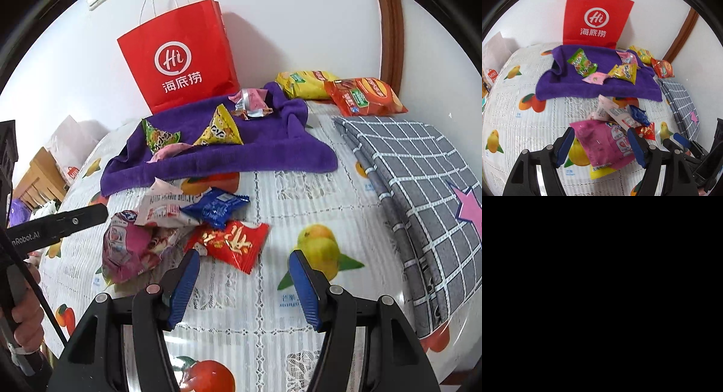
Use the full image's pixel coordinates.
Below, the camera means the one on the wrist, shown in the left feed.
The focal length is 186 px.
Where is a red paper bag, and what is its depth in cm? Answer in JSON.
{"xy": [181, 57], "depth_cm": 28.1}
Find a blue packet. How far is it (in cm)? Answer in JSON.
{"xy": [215, 208], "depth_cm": 18.7}
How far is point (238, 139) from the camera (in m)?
0.265
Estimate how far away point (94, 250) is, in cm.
21.5
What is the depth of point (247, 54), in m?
0.371
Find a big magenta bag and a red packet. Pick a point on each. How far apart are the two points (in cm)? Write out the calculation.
Big magenta bag: at (129, 247), depth ≈ 15.0 cm
Red packet: at (233, 241), depth ≈ 17.0 cm
Offset in the image plane ≈ 10.0 cm
Depth offset = 17.0 - 15.0 = 2.0 cm
Total distance = √(offset in the image plane² + depth offset²) = √(10.0² + 2.0²) = 10.2 cm
